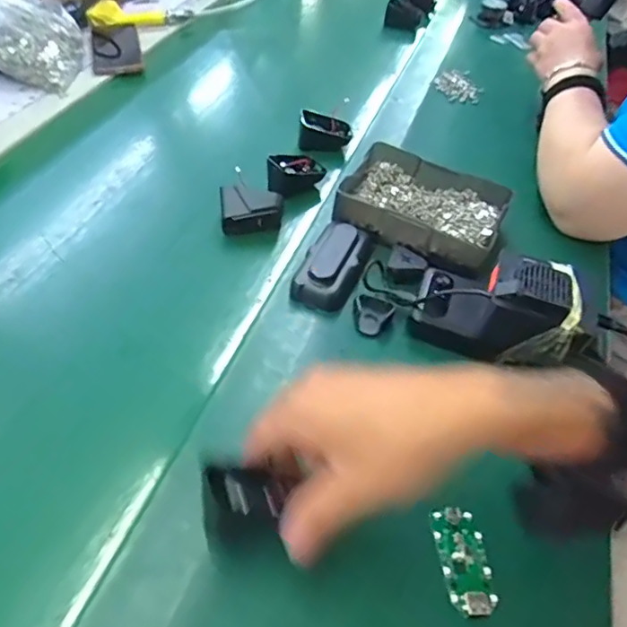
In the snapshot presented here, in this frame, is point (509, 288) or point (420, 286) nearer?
point (509, 288)

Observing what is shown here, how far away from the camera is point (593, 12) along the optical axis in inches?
30.50

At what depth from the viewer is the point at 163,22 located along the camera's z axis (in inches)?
36.17

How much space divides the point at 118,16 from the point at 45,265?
0.60 m

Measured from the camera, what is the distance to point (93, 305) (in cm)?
51.2

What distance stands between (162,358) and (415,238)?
0.28 metres

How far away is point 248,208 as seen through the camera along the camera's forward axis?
54.1 cm

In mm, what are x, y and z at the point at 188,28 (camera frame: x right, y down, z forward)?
(-233, -534, 957)

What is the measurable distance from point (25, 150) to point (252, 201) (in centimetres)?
37.2

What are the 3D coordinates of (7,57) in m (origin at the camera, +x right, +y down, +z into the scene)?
(-0.442, -0.370, 0.717)

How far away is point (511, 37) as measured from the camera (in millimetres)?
951

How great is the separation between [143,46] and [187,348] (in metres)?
0.64

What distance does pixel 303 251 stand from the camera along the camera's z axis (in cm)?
54.5

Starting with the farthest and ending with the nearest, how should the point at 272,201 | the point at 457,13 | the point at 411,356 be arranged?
the point at 457,13 > the point at 272,201 > the point at 411,356

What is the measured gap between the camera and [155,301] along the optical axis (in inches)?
20.48

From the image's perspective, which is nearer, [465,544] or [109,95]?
[465,544]

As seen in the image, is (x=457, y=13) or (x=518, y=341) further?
(x=457, y=13)

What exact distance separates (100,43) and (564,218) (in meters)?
0.83

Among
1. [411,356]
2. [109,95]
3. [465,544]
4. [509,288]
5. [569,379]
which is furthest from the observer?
[109,95]

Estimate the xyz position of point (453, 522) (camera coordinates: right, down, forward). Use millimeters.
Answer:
(94, 142, 385)

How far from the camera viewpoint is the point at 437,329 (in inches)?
18.60

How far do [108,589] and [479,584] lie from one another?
0.23 m

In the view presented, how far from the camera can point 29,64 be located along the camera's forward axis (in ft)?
2.34
